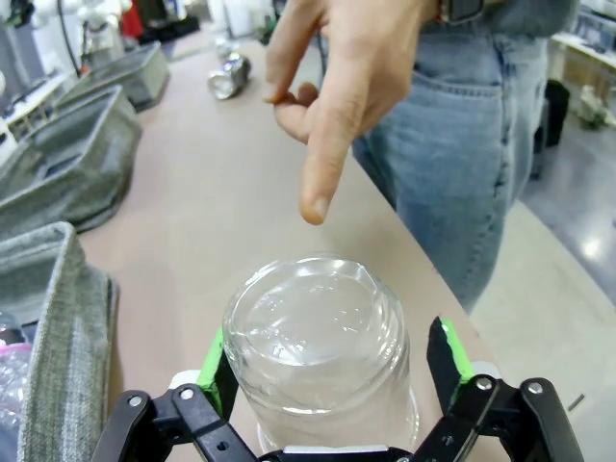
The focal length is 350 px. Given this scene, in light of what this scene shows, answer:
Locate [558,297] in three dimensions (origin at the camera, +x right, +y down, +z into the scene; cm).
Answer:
(88.0, 20.2, 100.7)

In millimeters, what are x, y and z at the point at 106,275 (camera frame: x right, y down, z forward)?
(-170, 30, 267)

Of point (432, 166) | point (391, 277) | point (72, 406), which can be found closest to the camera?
point (72, 406)

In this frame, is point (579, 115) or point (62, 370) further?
point (579, 115)

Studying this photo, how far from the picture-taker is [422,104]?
36.4cm

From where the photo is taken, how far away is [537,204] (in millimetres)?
1425

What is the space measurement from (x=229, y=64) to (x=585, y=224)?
1615mm

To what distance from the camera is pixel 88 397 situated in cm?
16.6

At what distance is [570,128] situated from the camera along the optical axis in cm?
192.3

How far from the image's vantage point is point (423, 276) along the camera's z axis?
0.24 metres

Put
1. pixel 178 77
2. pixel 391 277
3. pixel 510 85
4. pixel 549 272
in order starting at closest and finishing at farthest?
pixel 391 277
pixel 510 85
pixel 178 77
pixel 549 272

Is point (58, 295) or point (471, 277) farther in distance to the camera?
point (471, 277)

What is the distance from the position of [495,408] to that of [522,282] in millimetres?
1230

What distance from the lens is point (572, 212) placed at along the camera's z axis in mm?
1356

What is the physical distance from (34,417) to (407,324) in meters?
0.22

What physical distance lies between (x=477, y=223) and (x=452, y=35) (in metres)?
0.25

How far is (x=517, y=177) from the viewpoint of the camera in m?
0.41

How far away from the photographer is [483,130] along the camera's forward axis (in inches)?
13.67

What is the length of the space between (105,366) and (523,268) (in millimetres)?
1314

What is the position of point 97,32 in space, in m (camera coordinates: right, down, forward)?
(-1.263, -1.257, 1.611)

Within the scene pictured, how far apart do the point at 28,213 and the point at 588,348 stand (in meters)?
1.39

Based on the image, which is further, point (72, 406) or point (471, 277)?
point (471, 277)

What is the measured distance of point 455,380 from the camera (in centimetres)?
10.2
